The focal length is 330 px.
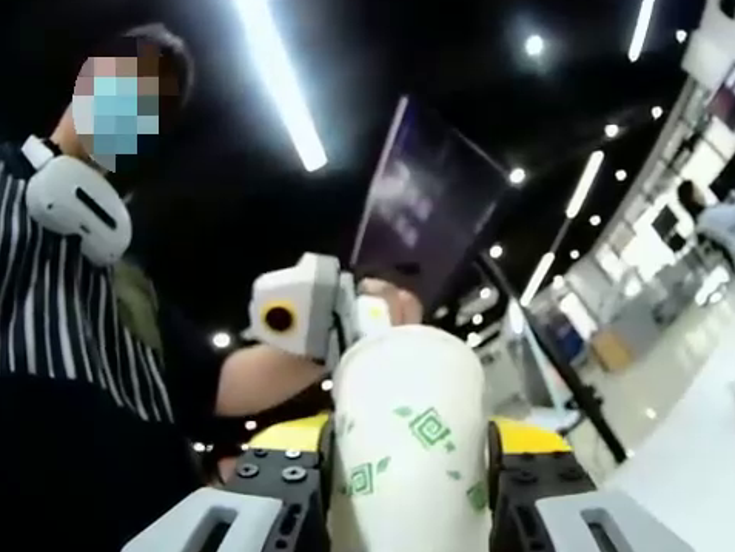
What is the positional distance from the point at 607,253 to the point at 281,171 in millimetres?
4677

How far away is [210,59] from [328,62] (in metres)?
0.75

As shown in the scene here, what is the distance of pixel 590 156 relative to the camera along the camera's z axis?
11.155 ft

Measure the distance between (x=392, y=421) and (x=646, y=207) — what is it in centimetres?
552.0

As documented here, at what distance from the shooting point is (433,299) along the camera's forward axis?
791mm

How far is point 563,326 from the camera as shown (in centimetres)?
450.3

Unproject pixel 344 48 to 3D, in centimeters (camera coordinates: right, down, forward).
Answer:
(-19.0, -143.2, 170.8)

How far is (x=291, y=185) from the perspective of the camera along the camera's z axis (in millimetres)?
2364

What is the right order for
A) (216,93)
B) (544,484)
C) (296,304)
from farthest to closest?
(216,93)
(296,304)
(544,484)

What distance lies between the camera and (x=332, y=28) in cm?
157.0

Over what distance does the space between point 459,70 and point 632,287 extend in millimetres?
3940

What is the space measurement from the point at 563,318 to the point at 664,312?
1721 mm

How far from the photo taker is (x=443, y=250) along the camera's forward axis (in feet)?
2.31

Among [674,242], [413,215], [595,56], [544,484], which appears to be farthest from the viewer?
[674,242]

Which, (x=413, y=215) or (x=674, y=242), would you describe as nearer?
(x=413, y=215)

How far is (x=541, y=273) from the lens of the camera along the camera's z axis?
5032 mm

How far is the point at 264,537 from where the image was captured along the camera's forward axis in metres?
0.05

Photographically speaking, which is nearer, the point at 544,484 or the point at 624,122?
the point at 544,484

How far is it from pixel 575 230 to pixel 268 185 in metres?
4.78

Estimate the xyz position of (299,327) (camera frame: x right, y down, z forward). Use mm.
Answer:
(-52, 39, 246)

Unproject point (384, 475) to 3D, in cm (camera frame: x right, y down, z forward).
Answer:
(0.4, 6.0, 8.6)

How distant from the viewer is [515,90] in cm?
233.3

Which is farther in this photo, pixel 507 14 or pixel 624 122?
pixel 624 122
